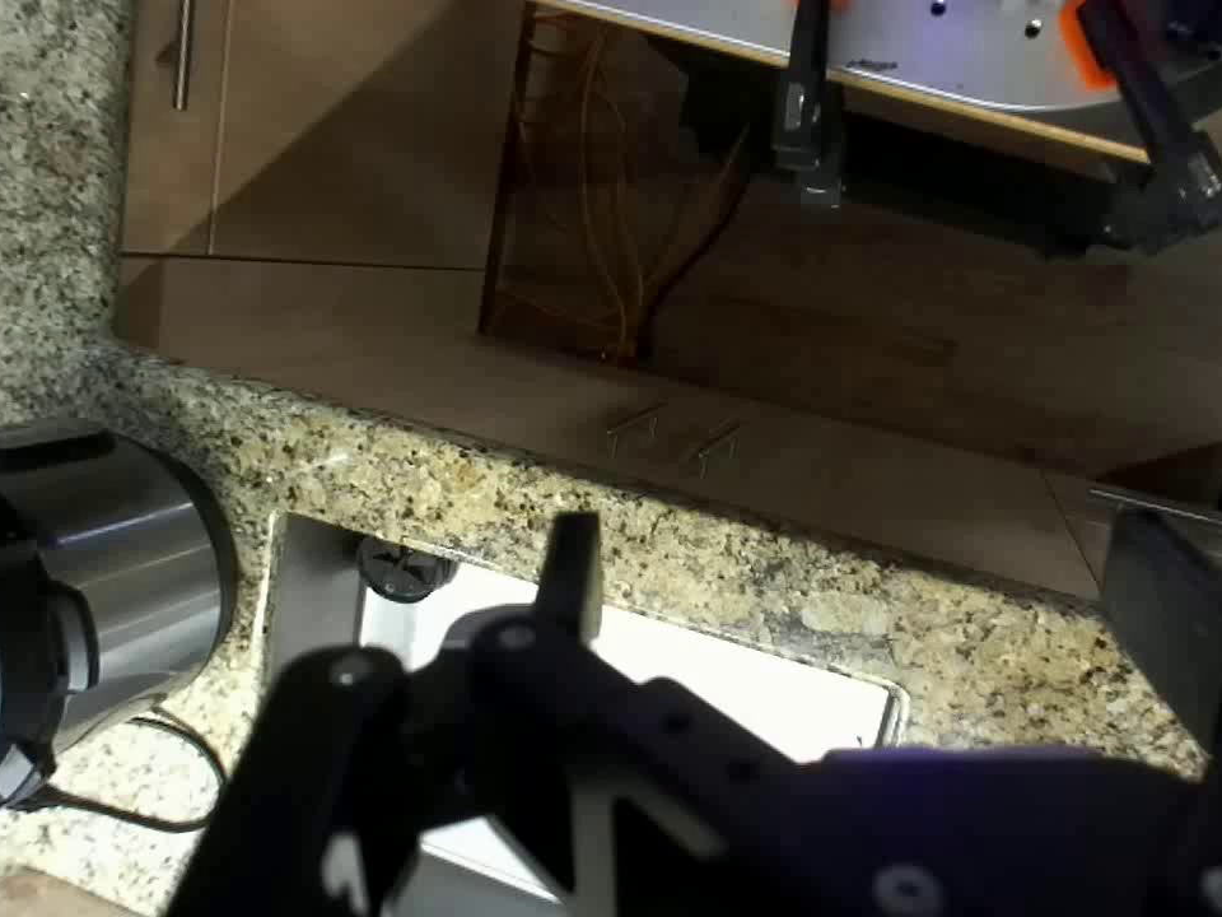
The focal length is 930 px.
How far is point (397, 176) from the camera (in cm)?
112.0
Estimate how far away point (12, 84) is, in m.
0.731
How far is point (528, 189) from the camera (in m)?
1.484
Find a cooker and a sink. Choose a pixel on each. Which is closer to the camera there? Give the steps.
Cooker: pixel (56, 618), depth ~ 59.2 cm
Sink: pixel (754, 680), depth ~ 77.7 cm
Depths: 59.2 < 77.7
Closer to the camera: cooker
